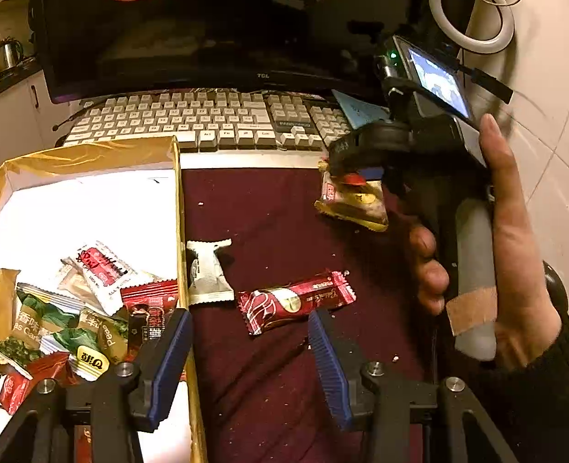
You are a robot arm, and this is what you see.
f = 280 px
Does the dark monitor seen at x=218, y=10 appear closer to the camera than the white packet seen at x=209, y=271 in this picture? Write 1 for yes and 0 for no.
0
Roughly how far is the white packet seen at x=209, y=271 from the yellow-rimmed cardboard box seen at x=177, y=198 in the actual scene?
60 mm
Estimate the true distance between the yellow packet seen at x=355, y=202 and the dark monitor seen at x=218, y=10.
323 mm
